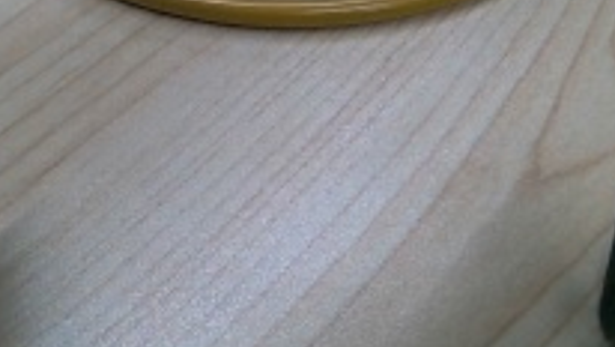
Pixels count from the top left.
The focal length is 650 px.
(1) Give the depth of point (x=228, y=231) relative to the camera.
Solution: Approx. 0.102 m.
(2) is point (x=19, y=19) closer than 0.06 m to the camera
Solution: Nope.
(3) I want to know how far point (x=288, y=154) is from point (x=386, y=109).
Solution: Approx. 0.019 m.
